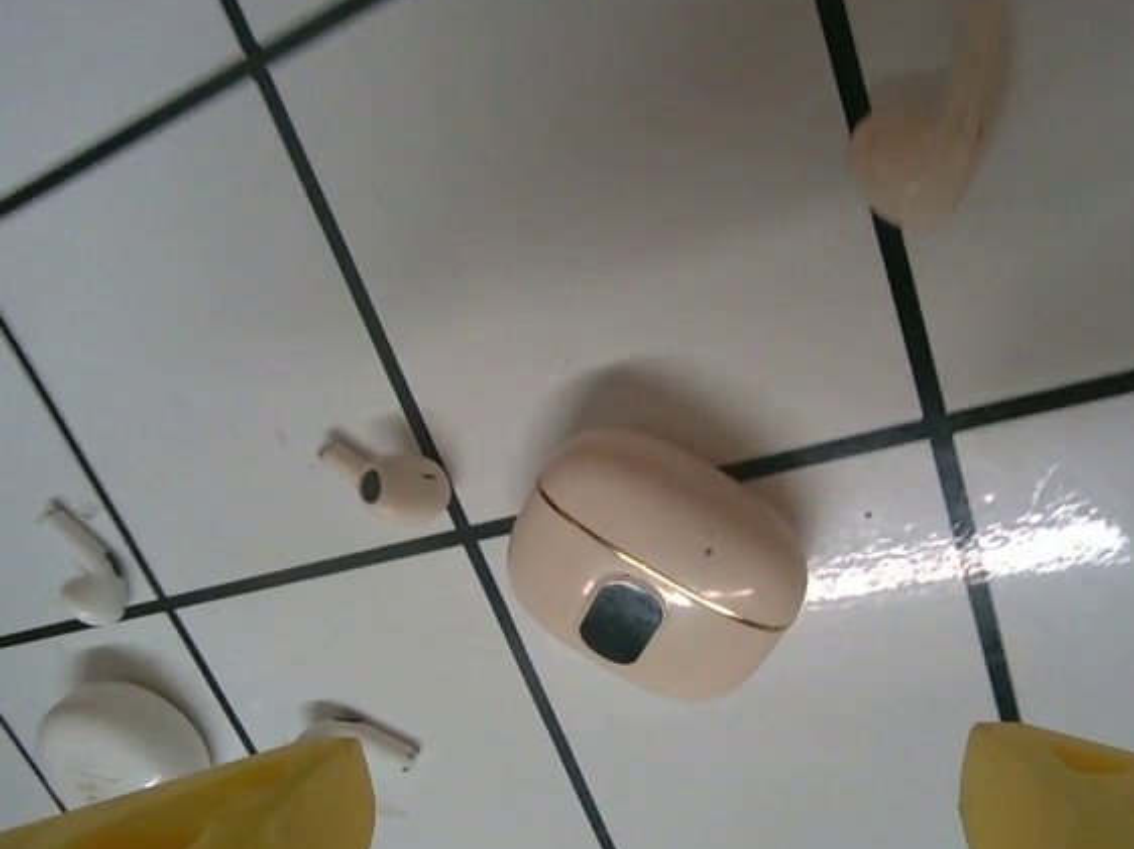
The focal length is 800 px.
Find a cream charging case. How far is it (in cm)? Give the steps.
Position in the image: (648, 557)
Opposite edges: (533, 493), (780, 637)
Apparent size = √((780 - 533)² + (637 - 493)²) = 286 px
True size ≈ 5.1 cm
Distance = focal length × true size / apparent size = 800 × 5.1 / 286 = 14.3 cm
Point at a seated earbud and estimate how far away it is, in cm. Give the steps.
Position in the image: (917, 158)
Opposite edges: (871, 206), (1010, 57)
Apparent size = √((1010 - 871)² + (206 - 57)²) = 204 px
True size ≈ 2.8 cm
Distance = focal length × true size / apparent size = 800 × 2.8 / 204 = 11.0 cm
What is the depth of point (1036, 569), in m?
0.142
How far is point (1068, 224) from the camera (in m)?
0.120
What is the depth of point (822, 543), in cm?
15.2
